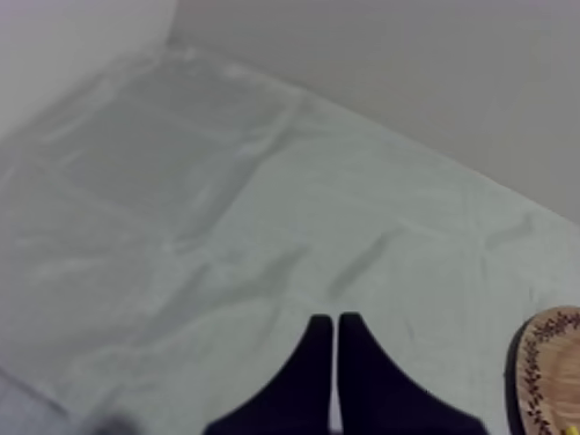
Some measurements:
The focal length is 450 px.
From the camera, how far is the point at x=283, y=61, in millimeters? approximately 665 mm
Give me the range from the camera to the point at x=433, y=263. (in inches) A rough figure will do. approximately 18 in
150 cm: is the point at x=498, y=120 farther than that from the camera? no
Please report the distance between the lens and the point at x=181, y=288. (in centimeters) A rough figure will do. approximately 35 cm
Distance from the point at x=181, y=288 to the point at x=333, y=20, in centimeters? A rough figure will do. approximately 46 cm
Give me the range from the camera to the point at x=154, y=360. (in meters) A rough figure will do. approximately 0.30 m
